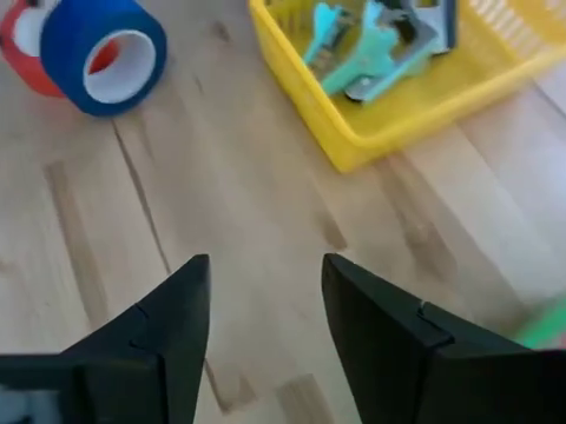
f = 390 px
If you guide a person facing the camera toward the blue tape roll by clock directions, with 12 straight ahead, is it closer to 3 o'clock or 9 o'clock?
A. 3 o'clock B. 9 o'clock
A. 3 o'clock
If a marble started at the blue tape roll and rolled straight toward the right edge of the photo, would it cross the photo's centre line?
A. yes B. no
A. yes
